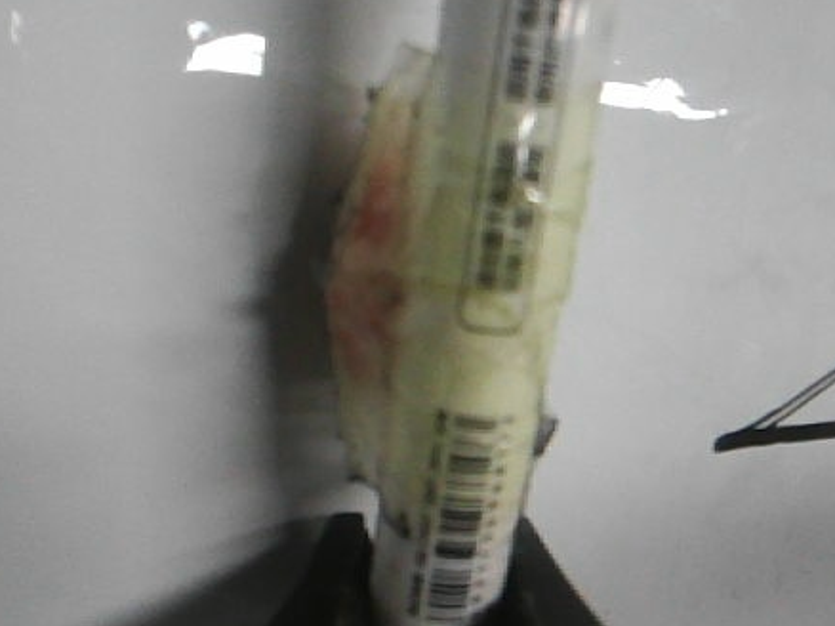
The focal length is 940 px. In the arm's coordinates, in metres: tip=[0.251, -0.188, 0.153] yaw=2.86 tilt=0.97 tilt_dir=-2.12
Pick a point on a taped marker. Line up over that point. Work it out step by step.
Taped marker: at (492, 262)
Where the gripper would land: (428, 584)
Offset right in the picture ≈ -0.018 m, ignoring height (the point only appears right of the landing spot because of the viewpoint)
Offset up in the picture ≈ 0.007 m
Picture right, in the arm's axes = (cos(yaw), sin(yaw)) = (cos(2.86), sin(2.86)) = (-0.961, 0.278)
Picture up, in the arm's axes = (-sin(yaw), cos(yaw)) = (-0.278, -0.961)
Move = offset right × picture right + offset up × picture up = -0.018 × (-0.961, 0.278) + 0.007 × (-0.278, -0.961) = (0.015, -0.012) m
New position = tip + move = (0.251, -0.188) + (0.015, -0.012) = (0.266, -0.200) m
Distance to move = √(0.015² + (-0.012)²) = 0.019 m
Lined up already (within 0.02 m)? 0.019 < 0.02, so yes
